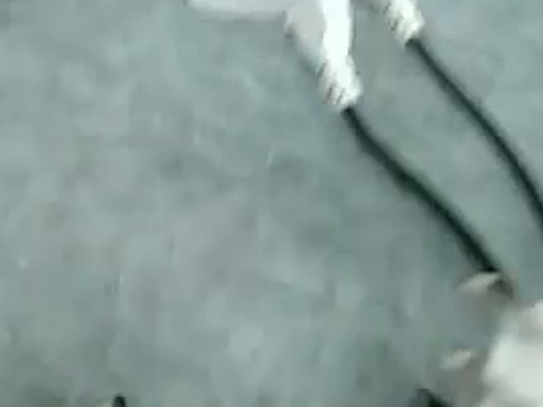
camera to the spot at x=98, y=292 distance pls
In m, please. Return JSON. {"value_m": 0.214}
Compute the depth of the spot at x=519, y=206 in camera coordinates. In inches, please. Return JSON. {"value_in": 11.7}
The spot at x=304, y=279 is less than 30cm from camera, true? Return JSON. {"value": true}
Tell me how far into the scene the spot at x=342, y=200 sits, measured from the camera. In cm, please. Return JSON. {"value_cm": 26.6}
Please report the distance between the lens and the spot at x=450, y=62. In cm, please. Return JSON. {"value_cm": 33.0}
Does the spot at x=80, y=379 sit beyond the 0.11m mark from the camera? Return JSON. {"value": true}
